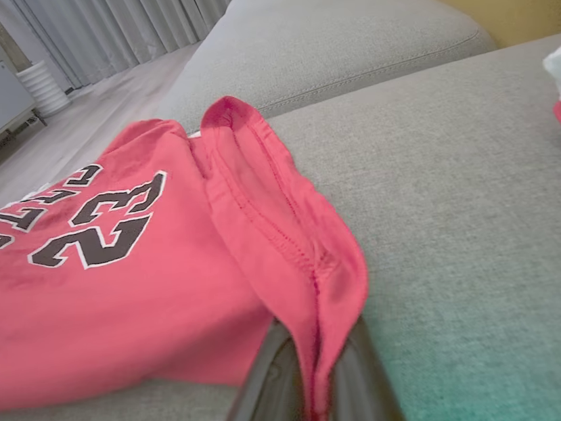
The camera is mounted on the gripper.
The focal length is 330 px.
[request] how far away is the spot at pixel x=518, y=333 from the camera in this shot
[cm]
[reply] It's roughly 9.6 centimeters from the lens.
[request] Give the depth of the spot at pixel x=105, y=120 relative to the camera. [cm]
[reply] I'd say 219.6 centimeters.
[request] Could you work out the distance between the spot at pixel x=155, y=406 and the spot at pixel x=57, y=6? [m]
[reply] Straight line: 4.032 meters.
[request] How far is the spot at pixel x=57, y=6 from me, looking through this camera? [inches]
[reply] Approximately 125.6 inches.
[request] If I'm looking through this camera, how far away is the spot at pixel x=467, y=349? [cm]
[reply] 9.8 centimeters from the camera.
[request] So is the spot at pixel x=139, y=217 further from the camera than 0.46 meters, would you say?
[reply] No.
